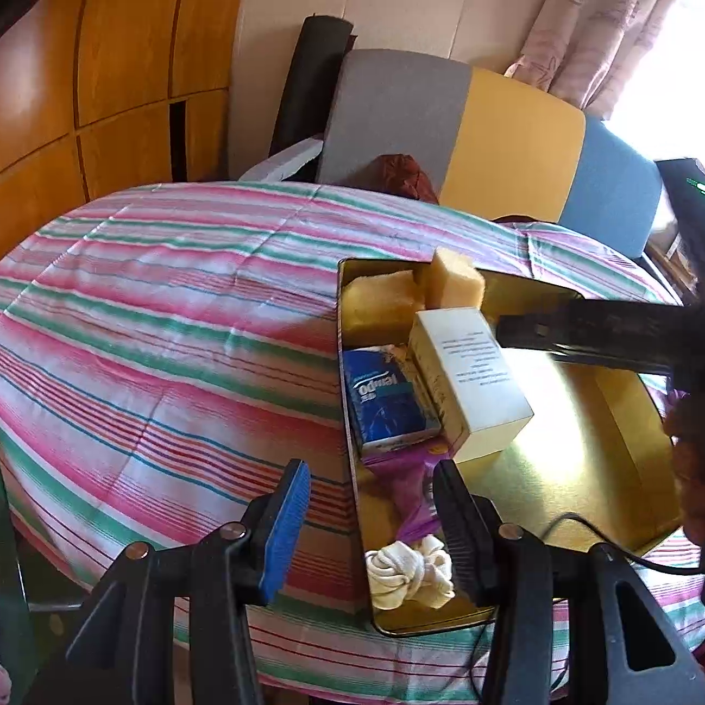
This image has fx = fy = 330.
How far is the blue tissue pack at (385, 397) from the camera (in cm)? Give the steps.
Physical size ≈ 5.2 cm
Edge pixels: (350, 406), (425, 388)
Size in pixels = √((425 - 350)² + (406 - 388)²) = 77 px
Depth = focal length · physical size / size in pixels = 330 · 5.2 / 77 = 22.3 cm
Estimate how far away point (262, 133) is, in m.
1.014
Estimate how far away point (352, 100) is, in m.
0.726
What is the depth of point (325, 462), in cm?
21.1
